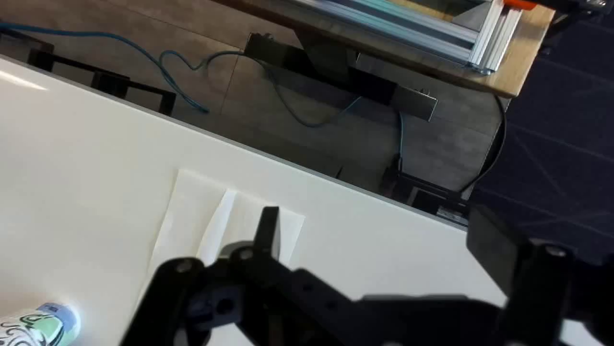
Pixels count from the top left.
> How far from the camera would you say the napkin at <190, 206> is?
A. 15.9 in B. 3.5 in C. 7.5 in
A.
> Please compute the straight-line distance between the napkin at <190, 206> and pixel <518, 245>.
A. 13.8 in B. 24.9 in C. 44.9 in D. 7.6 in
A.
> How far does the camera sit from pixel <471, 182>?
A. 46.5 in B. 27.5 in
A.
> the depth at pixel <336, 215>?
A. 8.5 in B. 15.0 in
B.
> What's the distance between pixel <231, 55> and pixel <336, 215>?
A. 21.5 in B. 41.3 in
B.
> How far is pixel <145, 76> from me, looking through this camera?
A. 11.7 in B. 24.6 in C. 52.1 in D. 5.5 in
C.
